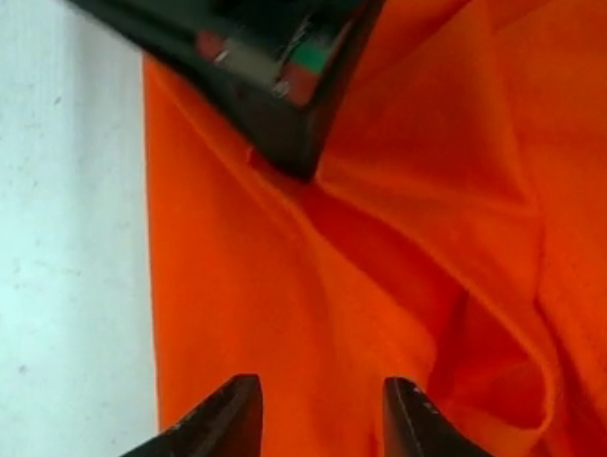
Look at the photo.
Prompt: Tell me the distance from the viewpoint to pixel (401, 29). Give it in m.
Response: 0.204 meters

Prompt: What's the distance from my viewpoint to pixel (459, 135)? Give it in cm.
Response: 19.7 centimeters

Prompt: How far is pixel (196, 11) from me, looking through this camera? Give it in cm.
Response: 11.0 centimeters

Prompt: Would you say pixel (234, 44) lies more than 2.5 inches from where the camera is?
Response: yes

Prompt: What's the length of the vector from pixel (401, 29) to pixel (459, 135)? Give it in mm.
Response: 34 millimeters

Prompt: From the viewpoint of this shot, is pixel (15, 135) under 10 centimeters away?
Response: no

